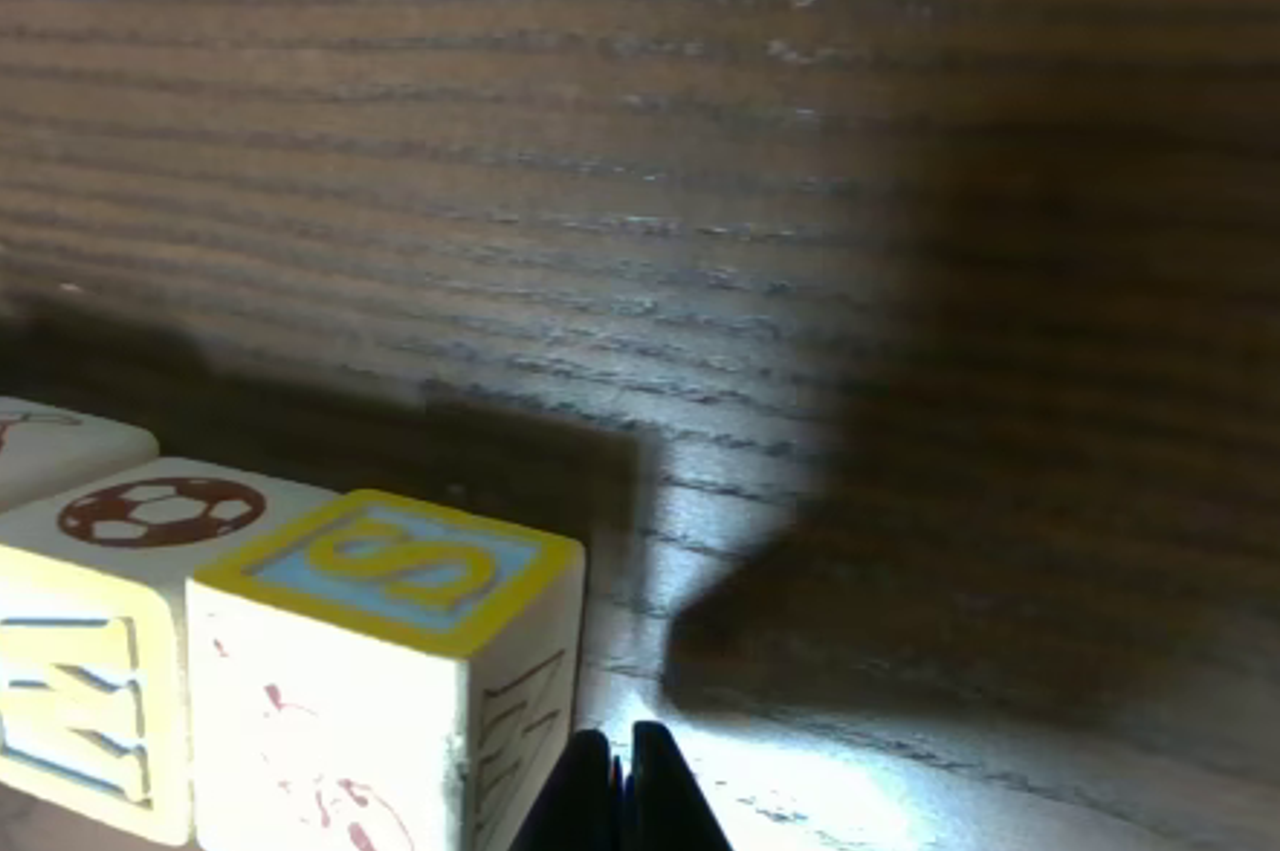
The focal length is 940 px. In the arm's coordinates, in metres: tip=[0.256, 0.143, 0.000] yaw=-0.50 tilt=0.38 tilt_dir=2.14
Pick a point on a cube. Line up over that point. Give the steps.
Cube: pixel (383, 649)
Going straight down, the gripper lands at: (642, 736)
Gap right in the picture: about -0.014 m
Gap up in the picture: about 0.023 m
Picture right, in the arm's axes = (cos(yaw), sin(yaw)) = (cos(-0.50), sin(-0.50)) = (0.878, -0.479)
Picture up, in the arm's axes = (-sin(yaw), cos(yaw)) = (0.479, 0.878)
Move = gap right * picture right + gap up * picture up = -0.014 * (0.878, -0.479) + 0.023 * (0.479, 0.878) = (-0.001, 0.027) m
New position = tip + move = (0.256, 0.143) + (-0.001, 0.027) = (0.255, 0.170) m
Length of the move = sqrt((-0.001)^2 + 0.027^2) = 0.027 m
Lined up before the move (within 0.02 m)? 0.027 >= 0.02, so no
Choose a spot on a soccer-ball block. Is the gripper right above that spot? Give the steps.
Soccer-ball block: pixel (73, 568)
Going straight down, the gripper lands at: (642, 736)
Gap right in the picture: about -0.048 m
Gap up in the picture: about 0.025 m
Picture right, in the arm's axes = (cos(yaw), sin(yaw)) = (cos(-0.50), sin(-0.50)) = (0.878, -0.479)
Picture up, in the arm's axes = (-sin(yaw), cos(yaw)) = (0.479, 0.878)
Move = gap right * picture right + gap up * picture up = -0.048 * (0.878, -0.479) + 0.025 * (0.479, 0.878) = (-0.030, 0.045) m
New position = tip + move = (0.256, 0.143) + (-0.030, 0.045) = (0.226, 0.188) m
Length of the move = sqrt((-0.030)^2 + 0.045^2) = 0.054 m
Lined up (within 0.02 m)? 0.054 >= 0.02, so no
